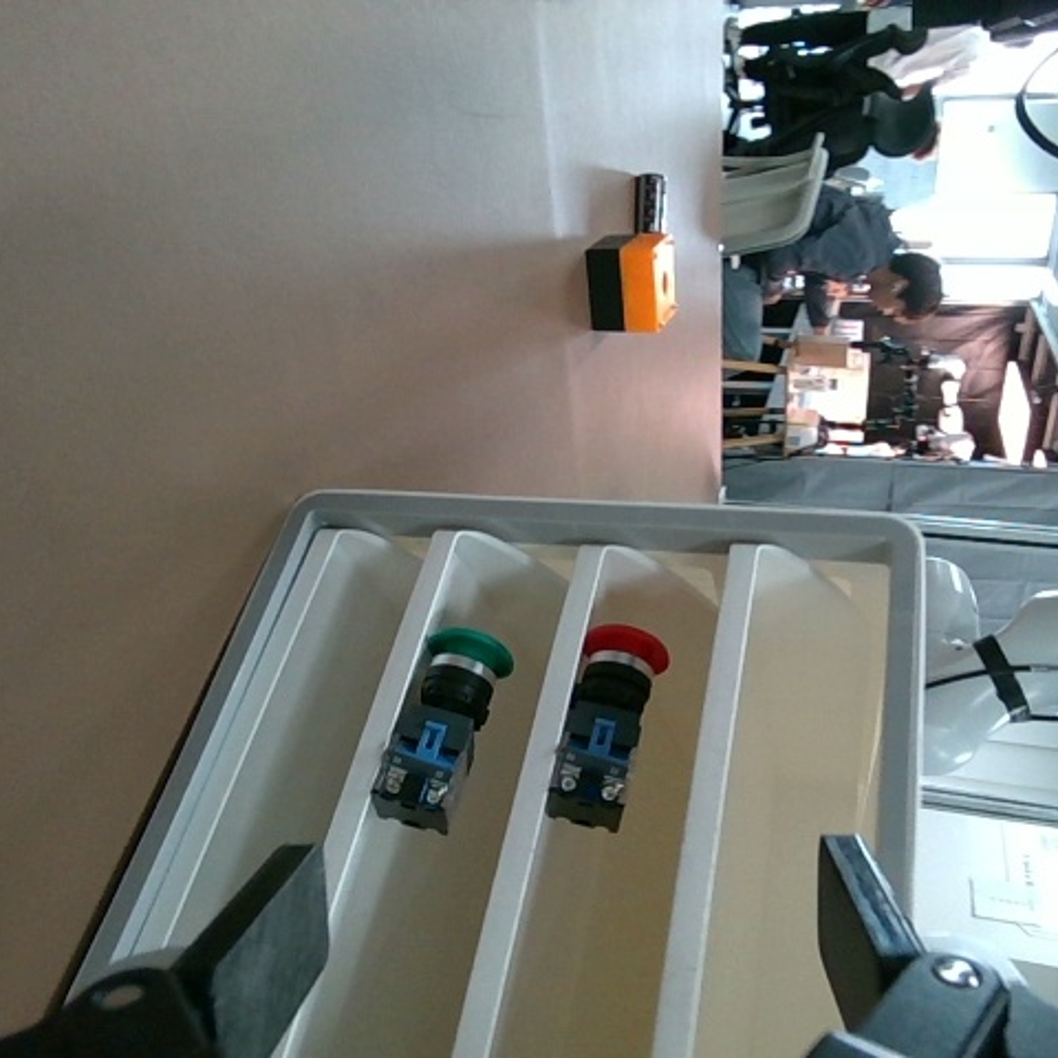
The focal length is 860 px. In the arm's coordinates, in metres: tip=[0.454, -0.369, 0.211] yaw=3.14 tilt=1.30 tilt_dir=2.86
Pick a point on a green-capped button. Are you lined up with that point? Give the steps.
Green-capped button: pixel (448, 724)
Spot straight below the gripper: left of the picture
Offset right in the picture ≈ 0.135 m
Offset up in the picture ≈ -0.070 m
Picture right, in the arm's axes = (cos(yaw), sin(yaw)) = (cos(3.14), sin(3.14)) = (-1.000, 0.002)
Picture up, in the arm's axes = (-sin(yaw), cos(yaw)) = (-0.002, -1.000)
Move = offset right × picture right + offset up × picture up = 0.135 × (-1.000, 0.002) + (-0.070) × (-0.002, -1.000) = (-0.135, 0.070) m
New position = tip + move = (0.454, -0.369) + (-0.135, 0.070) = (0.319, -0.299) m
Distance to move = √((-0.135)² + 0.070²) = 0.152 m
Lined up (within 0.02 m)? 0.152 ≥ 0.02, so no
